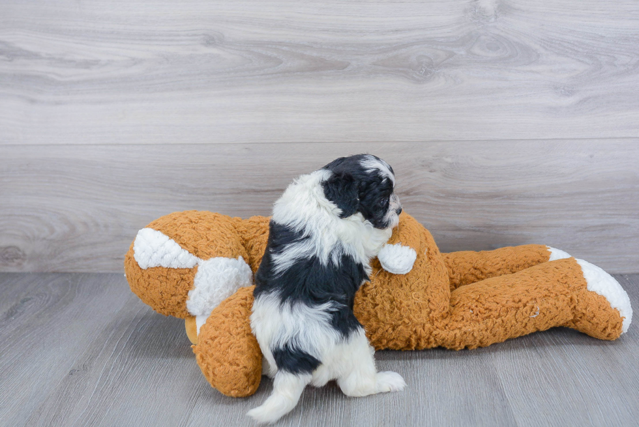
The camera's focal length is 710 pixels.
how long is the brown plush toy located at (x=383, y=304)
(in cm) Return JSON.

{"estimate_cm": 61.0}

I'm about to grab the brown plush toy located at (x=383, y=304). How wide is it? (in cm) Return JSON.

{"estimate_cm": 16.2}

Where along the depth axis is the brown plush toy located at (x=383, y=304), counting from the camera? (in cm) Return JSON.

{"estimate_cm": 85.0}

